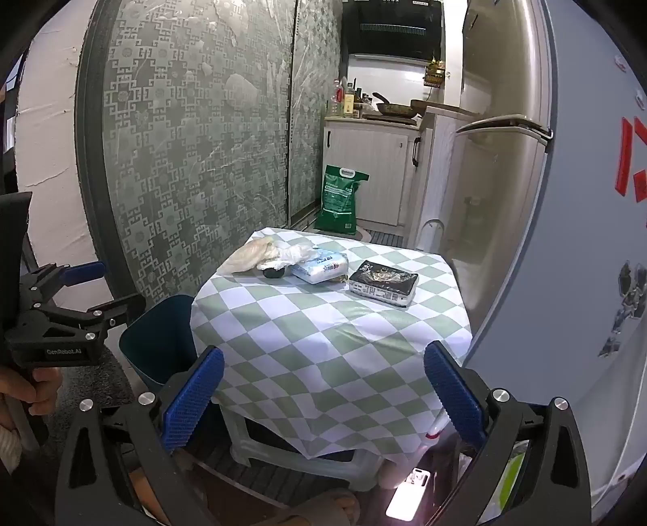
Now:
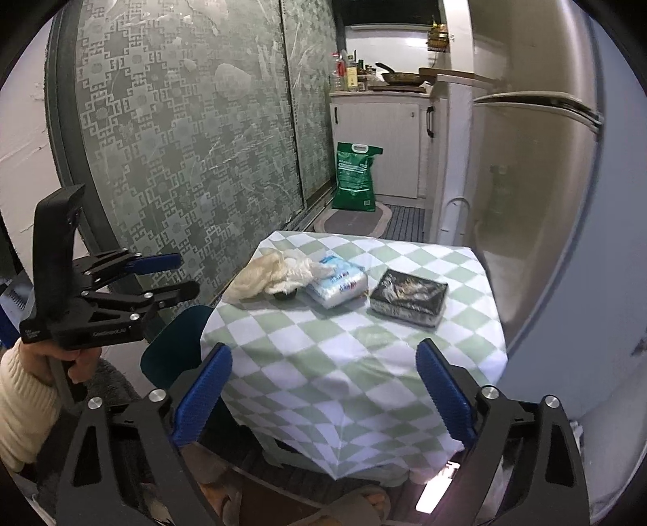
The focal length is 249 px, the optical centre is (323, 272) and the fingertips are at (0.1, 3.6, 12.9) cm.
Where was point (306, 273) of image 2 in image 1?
[296, 253]
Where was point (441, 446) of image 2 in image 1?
[414, 428]
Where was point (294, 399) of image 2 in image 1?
[274, 366]
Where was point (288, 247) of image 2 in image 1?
[278, 239]
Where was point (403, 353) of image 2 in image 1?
[378, 323]
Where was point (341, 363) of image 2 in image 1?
[322, 328]
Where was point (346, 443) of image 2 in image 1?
[321, 413]
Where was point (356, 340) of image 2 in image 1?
[336, 310]
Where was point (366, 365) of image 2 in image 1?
[344, 330]
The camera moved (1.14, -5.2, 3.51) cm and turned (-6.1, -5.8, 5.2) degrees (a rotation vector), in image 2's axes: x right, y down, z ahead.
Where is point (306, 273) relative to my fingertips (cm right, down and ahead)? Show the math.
In image 1: (296, 253)
Lens distortion: small
Without the rotation = (296, 253) rotated by (6.1, 5.8, -5.2) degrees = (318, 228)
Parallax in y = 228 - 273 = -45 px
Pixels from centre = 228 - 272 = -44 px
Depth = (focal length · move down - pixels from centre · move ahead) / parallax = (249 · (-5.2) - (-44) · 3.51) / (-45) = (-1294.8 - (-154.44)) / (-45) = -1140.36 / (-45) = 25.3 cm
Right of the camera = (x - centre x) · depth / focal length = (306 - 323) · 25.3 / 249 = -1.7 cm
Down from the camera = (y - centre y) · depth / focal length = (273 - 272) · 25.3 / 249 = 0.1 cm
From the fingertips = (right, down, depth) - fingertips = (-1.7, 0.1, 25.3) - (0.1, 3.6, 12.9) = (-1.8, -3.5, 12.4) cm
Between the fingers? no
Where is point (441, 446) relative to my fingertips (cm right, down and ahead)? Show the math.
In image 1: (414, 428)
Lens distortion: too large to triangulate
Estimated depth ≈ 21.2 cm
Right of the camera ≈ 13.8 cm
Down from the camera ≈ 20.1 cm
From the fingertips = (right, down, depth) - fingertips = (13.8, 20.1, 21.2) - (0.1, 3.6, 12.9) = (13.7, 16.5, 8.3) cm
Between the fingers? no
